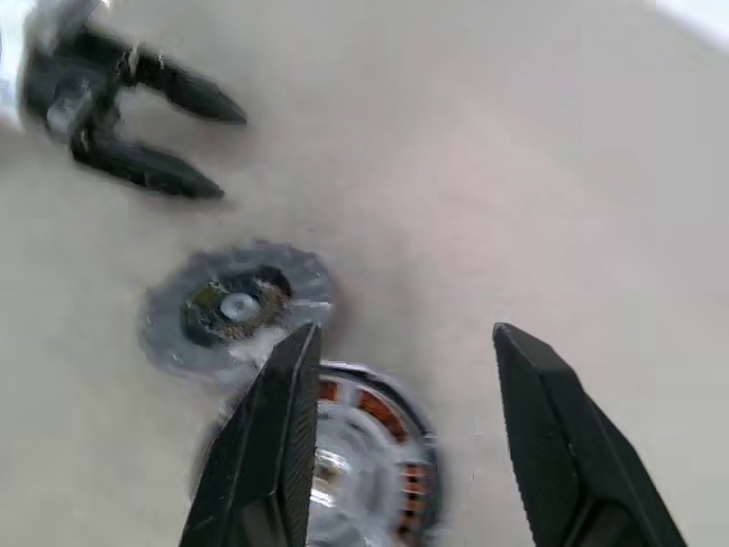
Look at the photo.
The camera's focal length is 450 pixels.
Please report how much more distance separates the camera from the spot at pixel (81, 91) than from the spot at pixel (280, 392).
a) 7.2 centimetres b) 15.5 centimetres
b
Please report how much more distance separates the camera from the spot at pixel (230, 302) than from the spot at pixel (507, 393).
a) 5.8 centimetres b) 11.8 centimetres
b
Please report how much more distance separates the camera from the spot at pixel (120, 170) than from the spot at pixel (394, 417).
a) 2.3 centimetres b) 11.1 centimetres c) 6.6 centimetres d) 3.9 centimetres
c
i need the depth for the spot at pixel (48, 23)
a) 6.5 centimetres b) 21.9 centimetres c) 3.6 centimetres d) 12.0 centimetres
b
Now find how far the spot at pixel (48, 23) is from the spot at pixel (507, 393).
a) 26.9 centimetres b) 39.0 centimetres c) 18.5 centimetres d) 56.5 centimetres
a
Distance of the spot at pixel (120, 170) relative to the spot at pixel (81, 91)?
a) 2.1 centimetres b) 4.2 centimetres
b
